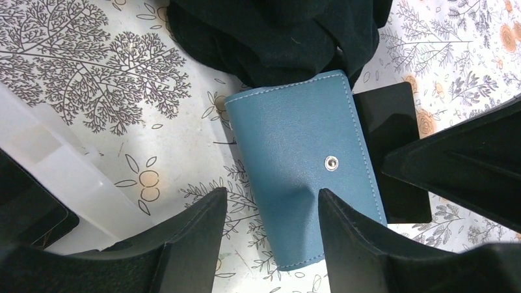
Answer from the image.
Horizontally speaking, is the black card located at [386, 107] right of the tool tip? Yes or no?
Yes
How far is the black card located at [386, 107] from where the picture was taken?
Close to 165 mm.
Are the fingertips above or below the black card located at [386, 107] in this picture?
The fingertips appear below the black card located at [386, 107] in the picture.
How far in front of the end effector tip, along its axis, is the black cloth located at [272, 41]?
Around 37 mm to go.
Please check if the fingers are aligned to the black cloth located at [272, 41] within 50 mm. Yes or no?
No
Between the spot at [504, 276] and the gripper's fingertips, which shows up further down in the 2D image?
In the 2D image, the spot at [504, 276] appears further down.
